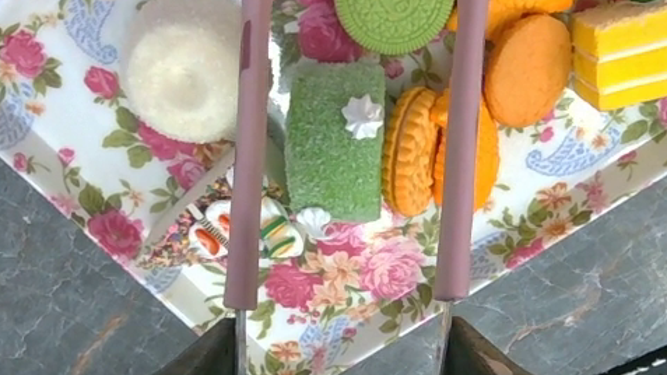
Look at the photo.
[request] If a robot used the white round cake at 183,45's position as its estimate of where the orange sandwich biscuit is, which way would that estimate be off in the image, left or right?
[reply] Left.
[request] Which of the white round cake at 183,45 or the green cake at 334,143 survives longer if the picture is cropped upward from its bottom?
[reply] The white round cake.
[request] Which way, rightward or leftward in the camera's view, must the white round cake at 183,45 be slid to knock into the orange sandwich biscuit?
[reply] Rightward.
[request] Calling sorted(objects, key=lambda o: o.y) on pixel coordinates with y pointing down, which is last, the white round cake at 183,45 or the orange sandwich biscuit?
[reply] The orange sandwich biscuit.
